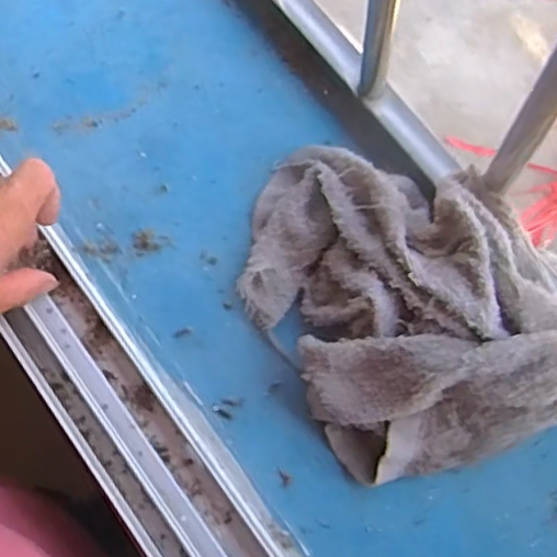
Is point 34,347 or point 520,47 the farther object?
point 520,47

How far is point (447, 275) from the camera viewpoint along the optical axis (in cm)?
37.5

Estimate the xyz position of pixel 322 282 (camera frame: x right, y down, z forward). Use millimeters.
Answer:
(27, 2, 431)

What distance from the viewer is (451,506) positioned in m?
0.398

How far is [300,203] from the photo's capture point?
433 mm

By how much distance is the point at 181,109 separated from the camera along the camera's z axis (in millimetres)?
480

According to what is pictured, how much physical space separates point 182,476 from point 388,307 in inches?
5.91

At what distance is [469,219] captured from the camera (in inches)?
14.67

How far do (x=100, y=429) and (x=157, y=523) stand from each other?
2.44 inches

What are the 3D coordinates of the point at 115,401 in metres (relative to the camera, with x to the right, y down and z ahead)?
(-0.094, 0.071, 0.406)

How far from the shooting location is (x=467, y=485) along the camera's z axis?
0.402m

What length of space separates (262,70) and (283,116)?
3.7 centimetres

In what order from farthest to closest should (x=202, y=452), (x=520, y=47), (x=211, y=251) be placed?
(x=520, y=47)
(x=211, y=251)
(x=202, y=452)

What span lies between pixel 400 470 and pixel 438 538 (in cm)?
4.5

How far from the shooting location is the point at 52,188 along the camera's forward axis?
387mm

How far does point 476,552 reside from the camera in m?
0.392

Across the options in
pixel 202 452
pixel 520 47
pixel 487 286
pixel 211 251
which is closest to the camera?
pixel 487 286

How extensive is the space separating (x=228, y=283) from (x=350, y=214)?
0.088 meters

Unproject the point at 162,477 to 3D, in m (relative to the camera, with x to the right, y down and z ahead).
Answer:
(-0.064, 0.111, 0.390)

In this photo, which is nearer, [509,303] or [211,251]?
[509,303]

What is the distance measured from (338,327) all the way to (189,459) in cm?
11.4

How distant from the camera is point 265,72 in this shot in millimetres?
488

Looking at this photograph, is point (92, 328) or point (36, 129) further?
point (36, 129)
